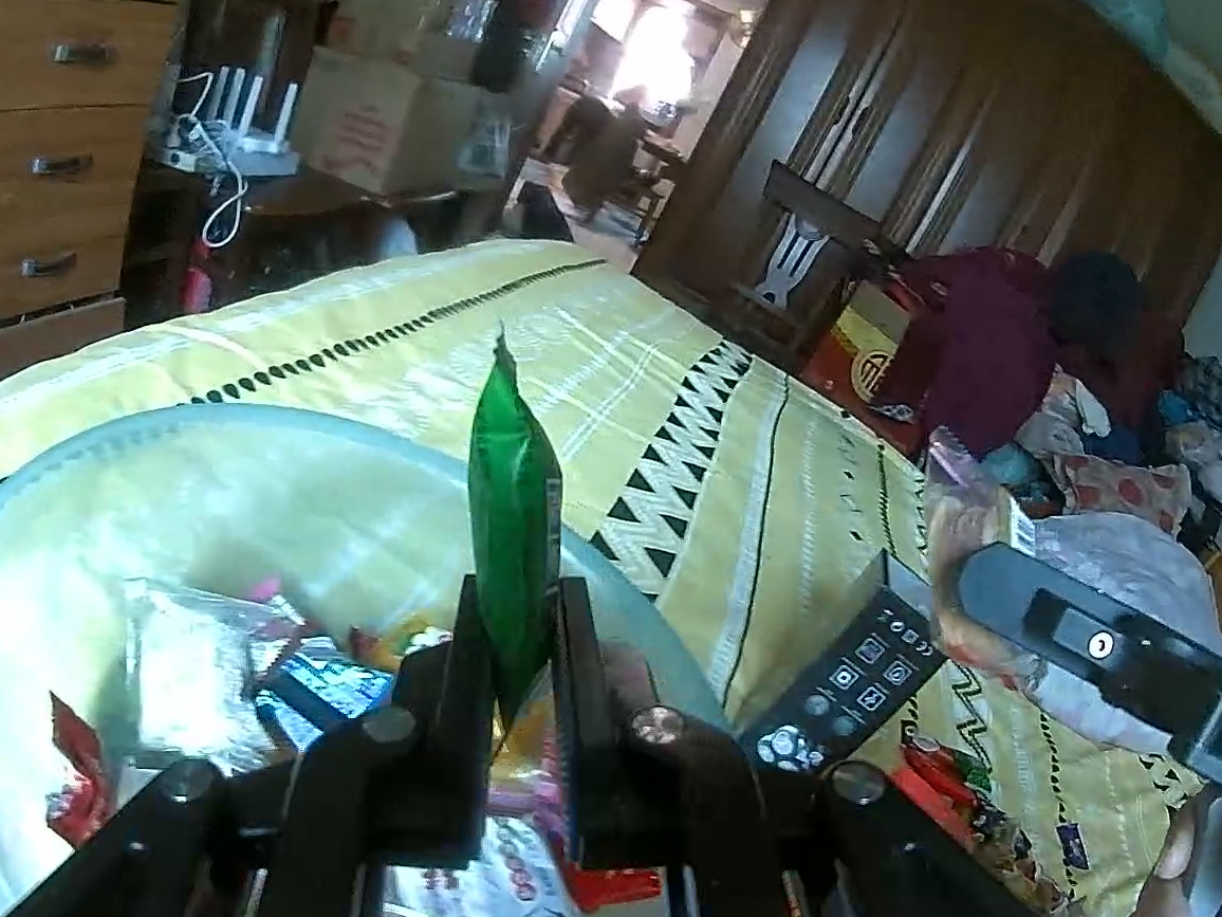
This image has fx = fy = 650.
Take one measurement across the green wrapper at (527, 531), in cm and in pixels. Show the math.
True span ≈ 1.4 cm
Endpoints: (471, 531), (559, 531)
Span in the image = 559 − 471 = 88 px
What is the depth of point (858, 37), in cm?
163.3
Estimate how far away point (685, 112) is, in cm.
381.4
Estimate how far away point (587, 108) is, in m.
3.97
